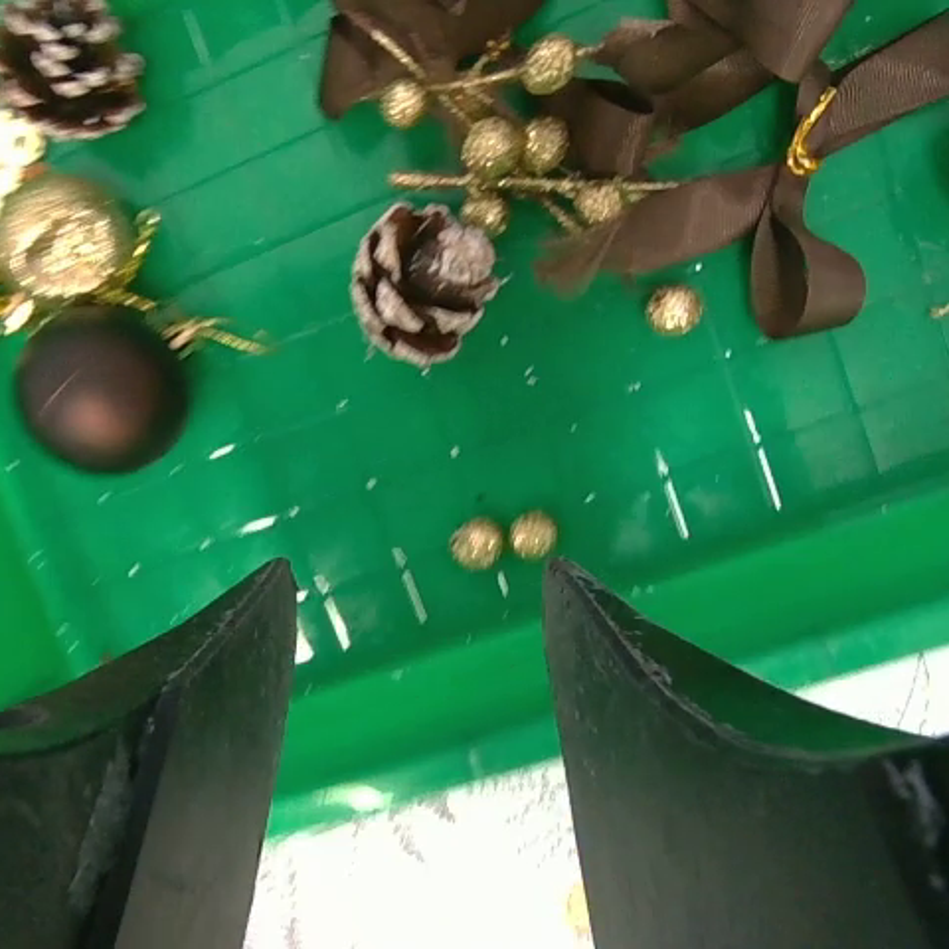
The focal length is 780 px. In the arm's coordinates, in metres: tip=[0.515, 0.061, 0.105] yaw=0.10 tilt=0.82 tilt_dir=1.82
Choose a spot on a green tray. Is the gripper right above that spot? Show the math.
Green tray: pixel (821, 505)
Going straight down, the gripper lands at: (460, 531)
Gap right in the picture ~ 0.102 m
Gap up in the picture ~ 0.007 m
Picture right, in the arm's axes = (cos(yaw), sin(yaw)) = (cos(0.10), sin(0.10)) = (0.995, 0.100)
Picture up, in the arm's axes = (-sin(yaw), cos(yaw)) = (-0.100, 0.995)
Move = gap right * picture right + gap up * picture up = 0.102 * (0.995, 0.100) + 0.007 * (-0.100, 0.995) = (0.101, 0.017) m
New position = tip + move = (0.515, 0.061) + (0.101, 0.017) = (0.616, 0.078) m
Distance to move = sqrt(0.101**2 + 0.017**2) = 0.102 m
Lined up (within 0.02 m)? 0.102 >= 0.02, so no
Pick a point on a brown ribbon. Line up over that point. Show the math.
Brown ribbon: pixel (807, 285)
Going straight down, the gripper lands at: (460, 531)
Gap right in the picture ~ 0.090 m
Gap up in the picture ~ 0.064 m
Picture right, in the arm's axes = (cos(yaw), sin(yaw)) = (cos(0.10), sin(0.10)) = (0.995, 0.100)
Picture up, in the arm's axes = (-sin(yaw), cos(yaw)) = (-0.100, 0.995)
Move = gap right * picture right + gap up * picture up = 0.090 * (0.995, 0.100) + 0.064 * (-0.100, 0.995) = (0.083, 0.073) m
New position = tip + move = (0.515, 0.061) + (0.083, 0.073) = (0.598, 0.134) m
Distance to move = sqrt(0.083**2 + 0.073**2) = 0.111 m
Already lined up (within 0.02 m)? 0.111 >= 0.02, so no
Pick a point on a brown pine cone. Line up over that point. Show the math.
Brown pine cone: pixel (426, 281)
Going straight down, the gripper lands at: (460, 531)
Gap right in the picture ~ -0.004 m
Gap up in the picture ~ 0.066 m
Picture right, in the arm's axes = (cos(yaw), sin(yaw)) = (cos(0.10), sin(0.10)) = (0.995, 0.100)
Picture up, in the arm's axes = (-sin(yaw), cos(yaw)) = (-0.100, 0.995)
Move = gap right * picture right + gap up * picture up = -0.004 * (0.995, 0.100) + 0.066 * (-0.100, 0.995) = (-0.011, 0.065) m
New position = tip + move = (0.515, 0.061) + (-0.011, 0.065) = (0.504, 0.126) m
Distance to move = sqrt((-0.011)**2 + 0.065**2) = 0.066 m
Already lined up (within 0.02 m)? 0.066 >= 0.02, so no
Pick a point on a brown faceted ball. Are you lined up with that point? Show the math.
Brown faceted ball: pixel (101, 384)
Going straight down, the gripper lands at: (460, 531)
Gap right in the picture ~ -0.088 m
Gap up in the picture ~ 0.042 m
Picture right, in the arm's axes = (cos(yaw), sin(yaw)) = (cos(0.10), sin(0.10)) = (0.995, 0.100)
Picture up, in the arm's axes = (-sin(yaw), cos(yaw)) = (-0.100, 0.995)
Move = gap right * picture right + gap up * picture up = -0.088 * (0.995, 0.100) + 0.042 * (-0.100, 0.995) = (-0.092, 0.033) m
New position = tip + move = (0.515, 0.061) + (-0.092, 0.033) = (0.423, 0.094) m
Distance to move = sqrt((-0.092)**2 + 0.033**2) = 0.098 m
Lined up (within 0.02 m)? 0.098 >= 0.02, so no
